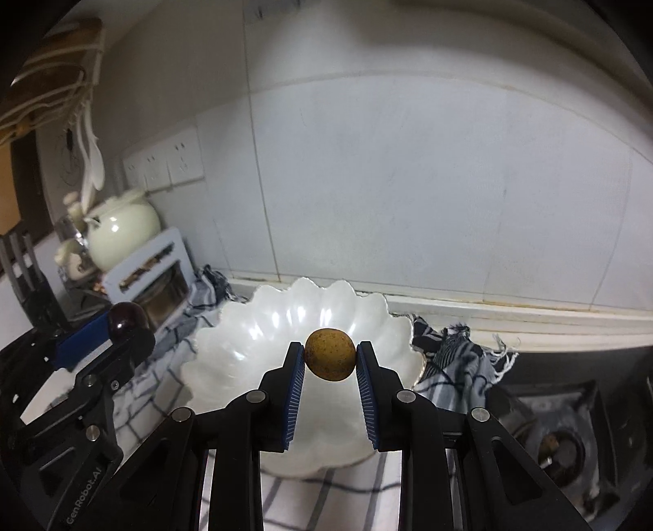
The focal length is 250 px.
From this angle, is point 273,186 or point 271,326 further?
point 271,326

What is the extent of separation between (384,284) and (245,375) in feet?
0.797

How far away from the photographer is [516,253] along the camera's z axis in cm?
28.4

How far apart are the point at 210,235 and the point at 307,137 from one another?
0.830 feet

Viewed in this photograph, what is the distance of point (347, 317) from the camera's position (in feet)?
1.197

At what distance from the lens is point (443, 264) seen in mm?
331

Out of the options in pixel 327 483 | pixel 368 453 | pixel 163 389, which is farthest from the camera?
pixel 163 389

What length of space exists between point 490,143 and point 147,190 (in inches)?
23.28

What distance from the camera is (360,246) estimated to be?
353 mm

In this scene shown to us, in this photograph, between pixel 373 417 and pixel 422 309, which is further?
pixel 422 309

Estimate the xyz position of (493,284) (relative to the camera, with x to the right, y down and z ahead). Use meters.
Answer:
(0.246, 0.006, 0.322)

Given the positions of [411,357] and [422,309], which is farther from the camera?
[422,309]

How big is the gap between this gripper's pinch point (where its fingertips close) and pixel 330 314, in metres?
0.245

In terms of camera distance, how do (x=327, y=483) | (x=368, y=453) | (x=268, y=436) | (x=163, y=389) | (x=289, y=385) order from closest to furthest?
(x=268, y=436), (x=289, y=385), (x=368, y=453), (x=327, y=483), (x=163, y=389)

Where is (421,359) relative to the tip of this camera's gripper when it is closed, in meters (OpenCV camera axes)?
(0.095, 0.046, 0.115)

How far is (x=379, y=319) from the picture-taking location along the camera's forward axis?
0.336 meters

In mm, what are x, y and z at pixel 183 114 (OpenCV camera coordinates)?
(-240, -271, 292)

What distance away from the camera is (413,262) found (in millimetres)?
344

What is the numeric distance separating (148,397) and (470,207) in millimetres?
523

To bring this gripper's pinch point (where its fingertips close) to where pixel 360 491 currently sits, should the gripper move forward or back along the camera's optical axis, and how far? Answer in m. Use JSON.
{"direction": "forward", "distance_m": 0.056}

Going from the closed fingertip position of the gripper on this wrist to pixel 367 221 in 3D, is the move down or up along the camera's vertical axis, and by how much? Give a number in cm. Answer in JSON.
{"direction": "up", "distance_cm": 11.5}

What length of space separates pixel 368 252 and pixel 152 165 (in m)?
0.436

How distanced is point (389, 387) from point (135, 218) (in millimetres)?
445

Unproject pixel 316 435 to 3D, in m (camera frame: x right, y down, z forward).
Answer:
(-0.015, 0.171, 0.242)

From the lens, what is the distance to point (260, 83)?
249 mm

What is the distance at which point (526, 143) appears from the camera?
0.659ft

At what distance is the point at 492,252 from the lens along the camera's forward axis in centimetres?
29.6
